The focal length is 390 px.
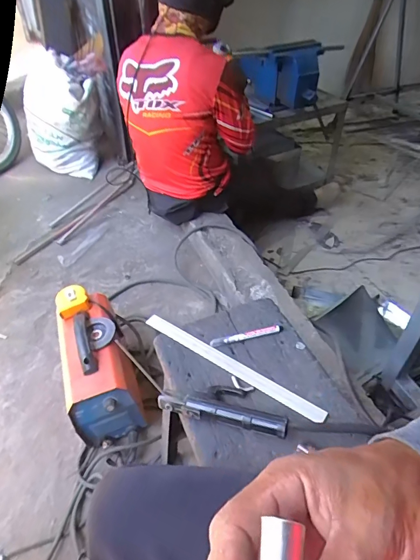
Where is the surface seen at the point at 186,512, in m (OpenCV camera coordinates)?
(-0.024, 0.241, 0.403)

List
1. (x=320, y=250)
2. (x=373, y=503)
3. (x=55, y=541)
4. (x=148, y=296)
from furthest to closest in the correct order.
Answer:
(x=320, y=250)
(x=148, y=296)
(x=55, y=541)
(x=373, y=503)

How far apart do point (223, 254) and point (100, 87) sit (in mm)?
1080

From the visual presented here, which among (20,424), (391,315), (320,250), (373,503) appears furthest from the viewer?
(320,250)

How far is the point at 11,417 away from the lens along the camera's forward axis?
3.415ft

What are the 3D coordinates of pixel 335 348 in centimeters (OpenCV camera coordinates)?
(34.1, 18.7, 105.6)

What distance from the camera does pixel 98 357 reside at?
0.892m

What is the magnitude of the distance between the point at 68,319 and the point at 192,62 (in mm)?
733

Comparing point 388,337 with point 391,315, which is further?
point 391,315

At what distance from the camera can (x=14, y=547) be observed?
82.5 centimetres

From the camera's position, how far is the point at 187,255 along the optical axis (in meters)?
1.526

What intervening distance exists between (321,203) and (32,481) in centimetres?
173.2

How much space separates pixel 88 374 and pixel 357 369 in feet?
3.021

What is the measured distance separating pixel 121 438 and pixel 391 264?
145.3 cm

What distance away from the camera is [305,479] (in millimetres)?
197

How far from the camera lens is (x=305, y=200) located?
6.416ft

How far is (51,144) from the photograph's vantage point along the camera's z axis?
171.2 centimetres

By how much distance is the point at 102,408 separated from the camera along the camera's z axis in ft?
2.829

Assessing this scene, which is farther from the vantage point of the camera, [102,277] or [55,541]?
[102,277]

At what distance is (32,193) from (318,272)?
52.19 inches

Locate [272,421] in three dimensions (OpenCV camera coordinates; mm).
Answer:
(89, 201, 550)

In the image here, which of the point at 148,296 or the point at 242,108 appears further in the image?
the point at 148,296

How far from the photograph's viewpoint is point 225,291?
1.311 meters
